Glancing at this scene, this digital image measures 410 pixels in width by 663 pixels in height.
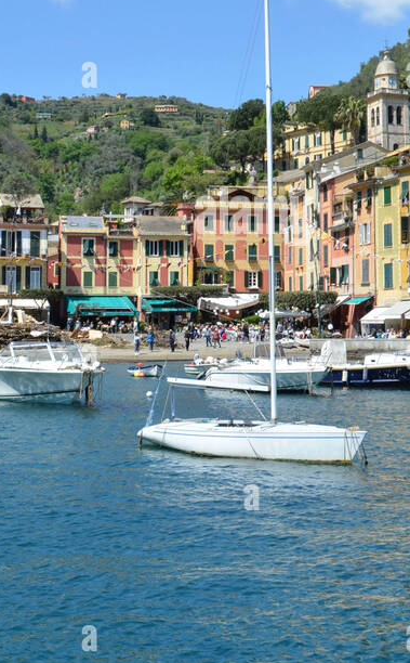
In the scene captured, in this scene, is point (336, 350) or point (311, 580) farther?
point (336, 350)

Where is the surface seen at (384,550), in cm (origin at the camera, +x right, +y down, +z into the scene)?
(337, 408, 1807)

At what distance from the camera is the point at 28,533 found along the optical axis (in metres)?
20.1

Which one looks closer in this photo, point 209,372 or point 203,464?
point 203,464

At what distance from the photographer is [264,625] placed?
14101 millimetres

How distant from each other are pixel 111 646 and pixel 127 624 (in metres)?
0.80

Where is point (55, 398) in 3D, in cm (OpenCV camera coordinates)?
(-721, 319, 4722)

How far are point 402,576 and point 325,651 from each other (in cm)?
381

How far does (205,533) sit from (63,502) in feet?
16.3

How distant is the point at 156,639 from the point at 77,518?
315 inches

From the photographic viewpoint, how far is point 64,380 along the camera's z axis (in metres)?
46.8

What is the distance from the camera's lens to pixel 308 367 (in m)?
49.3

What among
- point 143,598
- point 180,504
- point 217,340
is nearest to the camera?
point 143,598

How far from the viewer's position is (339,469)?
26.2 meters

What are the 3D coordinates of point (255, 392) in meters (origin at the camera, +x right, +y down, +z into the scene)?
(2.55, 3.01, 47.83)

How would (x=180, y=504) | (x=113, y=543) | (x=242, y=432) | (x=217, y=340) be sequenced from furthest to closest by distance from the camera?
(x=217, y=340) → (x=242, y=432) → (x=180, y=504) → (x=113, y=543)

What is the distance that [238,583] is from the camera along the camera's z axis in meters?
16.2

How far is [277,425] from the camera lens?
2743cm

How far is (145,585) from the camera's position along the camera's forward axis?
1624 centimetres

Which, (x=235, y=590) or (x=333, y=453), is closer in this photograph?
(x=235, y=590)

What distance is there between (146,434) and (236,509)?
9.44m

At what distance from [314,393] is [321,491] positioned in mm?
27319

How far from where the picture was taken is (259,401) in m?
46.1
